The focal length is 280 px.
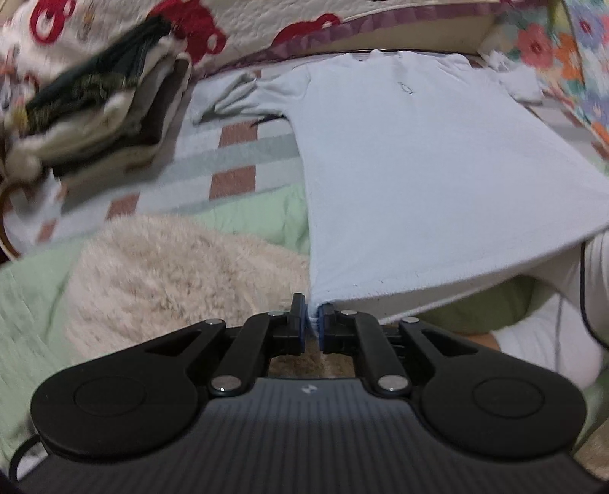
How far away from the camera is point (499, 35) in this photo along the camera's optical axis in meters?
0.549

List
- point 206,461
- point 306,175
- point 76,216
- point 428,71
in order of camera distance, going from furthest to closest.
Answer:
1. point 428,71
2. point 76,216
3. point 306,175
4. point 206,461

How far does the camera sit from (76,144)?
0.342 metres

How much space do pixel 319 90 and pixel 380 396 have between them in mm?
556

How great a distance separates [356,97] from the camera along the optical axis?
483 millimetres

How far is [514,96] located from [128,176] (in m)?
0.847

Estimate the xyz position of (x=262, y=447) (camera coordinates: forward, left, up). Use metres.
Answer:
(0.042, 0.009, -0.039)

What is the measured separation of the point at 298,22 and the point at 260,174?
1.608 feet

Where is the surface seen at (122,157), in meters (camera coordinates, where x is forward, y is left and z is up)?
(0.430, 0.342, 0.149)

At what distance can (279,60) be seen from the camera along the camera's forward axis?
2.133 feet

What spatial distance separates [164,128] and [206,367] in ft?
1.728

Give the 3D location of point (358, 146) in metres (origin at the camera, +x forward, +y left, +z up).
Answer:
(0.392, -0.071, 0.131)

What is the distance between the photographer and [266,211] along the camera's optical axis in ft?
1.035

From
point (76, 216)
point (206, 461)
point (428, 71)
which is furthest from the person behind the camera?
point (428, 71)

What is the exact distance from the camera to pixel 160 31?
0.397m

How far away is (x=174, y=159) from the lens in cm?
45.4

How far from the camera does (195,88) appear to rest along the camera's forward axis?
0.618m

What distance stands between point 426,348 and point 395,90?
0.544 meters

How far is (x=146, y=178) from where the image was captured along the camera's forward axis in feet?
1.434

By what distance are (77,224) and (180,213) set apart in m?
0.249

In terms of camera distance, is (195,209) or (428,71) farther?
(428,71)

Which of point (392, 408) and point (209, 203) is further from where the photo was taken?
point (209, 203)

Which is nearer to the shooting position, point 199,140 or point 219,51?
point 199,140
